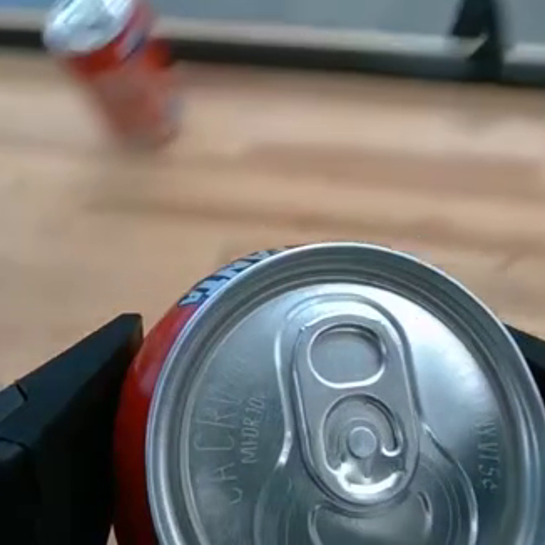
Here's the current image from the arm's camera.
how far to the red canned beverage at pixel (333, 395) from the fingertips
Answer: The separation between the fingertips and the red canned beverage at pixel (333, 395) measures 4.2 cm.
